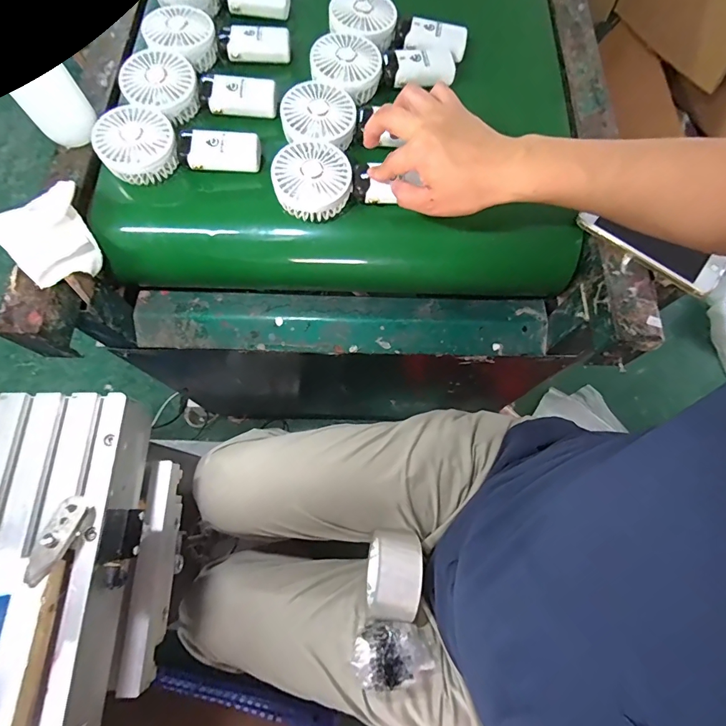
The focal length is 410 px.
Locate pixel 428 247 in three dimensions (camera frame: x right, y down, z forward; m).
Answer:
(0.087, -0.152, 0.541)

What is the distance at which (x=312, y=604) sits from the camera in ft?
1.598

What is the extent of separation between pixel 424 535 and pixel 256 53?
0.665 m

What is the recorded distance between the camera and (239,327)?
600 mm

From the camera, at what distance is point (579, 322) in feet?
1.686

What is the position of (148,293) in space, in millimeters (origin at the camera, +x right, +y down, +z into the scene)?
(-316, -103, 603)

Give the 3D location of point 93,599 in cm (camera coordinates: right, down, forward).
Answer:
(-19.7, 17.2, 29.8)

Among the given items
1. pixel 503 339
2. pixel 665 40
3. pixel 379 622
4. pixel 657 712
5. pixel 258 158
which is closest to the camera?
pixel 657 712

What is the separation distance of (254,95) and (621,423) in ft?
3.949

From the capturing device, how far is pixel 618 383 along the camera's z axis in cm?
119.0

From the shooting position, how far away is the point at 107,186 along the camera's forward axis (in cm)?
51.1

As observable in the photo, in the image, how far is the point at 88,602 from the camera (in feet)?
0.965

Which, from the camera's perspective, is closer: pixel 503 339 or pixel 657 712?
pixel 657 712

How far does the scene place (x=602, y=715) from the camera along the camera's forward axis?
19.5 cm

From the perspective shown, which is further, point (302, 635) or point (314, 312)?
point (314, 312)

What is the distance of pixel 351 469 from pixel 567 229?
15.36 inches

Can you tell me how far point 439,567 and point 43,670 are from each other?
14.01 inches

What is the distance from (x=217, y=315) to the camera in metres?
0.597

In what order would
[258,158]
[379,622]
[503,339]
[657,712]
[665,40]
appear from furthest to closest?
[665,40], [503,339], [258,158], [379,622], [657,712]

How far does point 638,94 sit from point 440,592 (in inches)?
59.35

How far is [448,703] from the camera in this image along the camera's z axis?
44.1 cm

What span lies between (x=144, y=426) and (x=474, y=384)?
27.38 inches

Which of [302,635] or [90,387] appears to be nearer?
[302,635]
